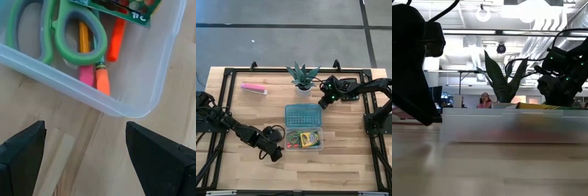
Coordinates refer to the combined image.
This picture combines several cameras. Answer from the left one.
does the gripper's pointing line pass within 2 centimetres of the orange pencil at pixel (84, 40)
1: No 2: Yes

1: No

need to line the fingers up with the red-orange pen at pixel (116, 35), which way, left or right?
1: right 2: left

1: right

side-to-side offset of the box at pixel (126, 111) from fingertips
1: 2.4 centimetres to the left 2: 2.4 centimetres to the right

2: 2.4 centimetres to the right

